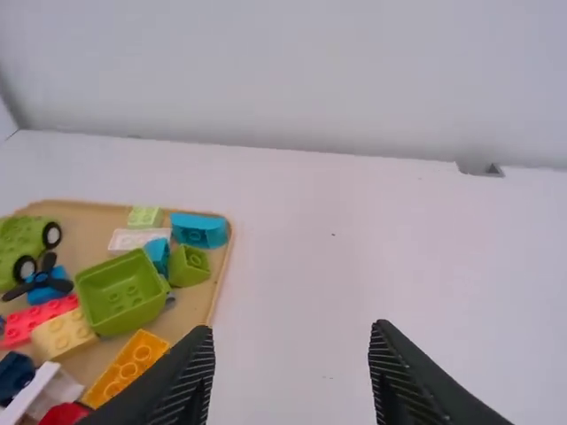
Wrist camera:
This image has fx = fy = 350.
1. If this photo were flipped top-to-bottom, which side of the orange studded brick at pixel x=134, y=363 would the red brick at pixel x=40, y=320 be on: left or right?
left
2. The red brick at pixel x=40, y=320 sits toward which compass direction, west or east, if this photo was taken with the camera level and looking south?
east
3. If the orange studded brick at pixel x=134, y=363 were pushed sideways toward the image's nearest edge, would it go right or left?
left
